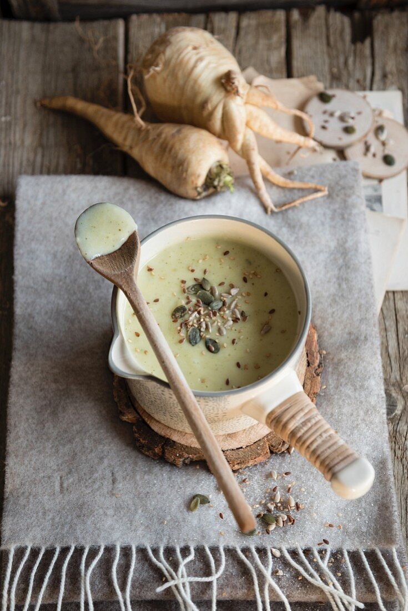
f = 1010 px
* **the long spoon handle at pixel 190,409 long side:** 20.1 centimetres
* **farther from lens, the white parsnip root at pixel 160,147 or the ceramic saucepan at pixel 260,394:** the white parsnip root
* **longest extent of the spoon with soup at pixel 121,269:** 27.8 centimetres
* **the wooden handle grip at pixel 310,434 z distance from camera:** 72.2 centimetres
